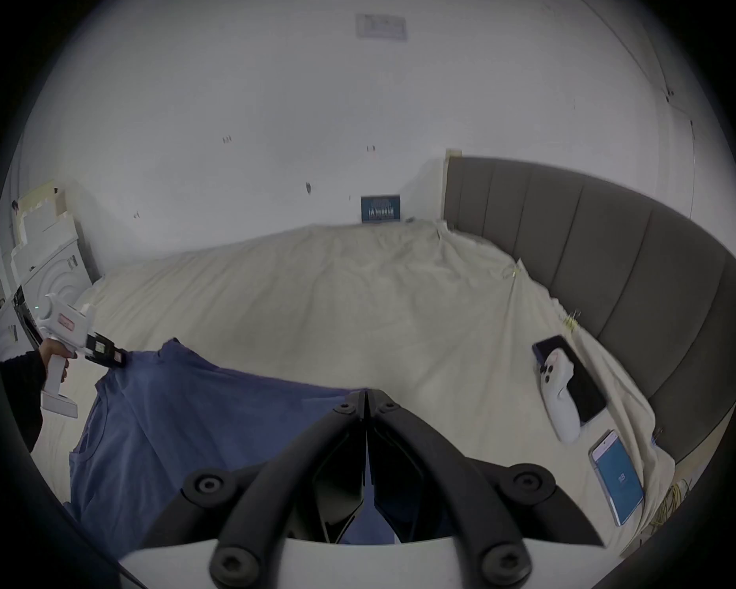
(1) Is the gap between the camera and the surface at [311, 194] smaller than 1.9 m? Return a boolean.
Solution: True
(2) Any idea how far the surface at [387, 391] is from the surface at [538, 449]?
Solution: 215 mm
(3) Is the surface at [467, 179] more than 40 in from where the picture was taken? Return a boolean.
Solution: False
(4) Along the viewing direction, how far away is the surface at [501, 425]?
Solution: 212 mm
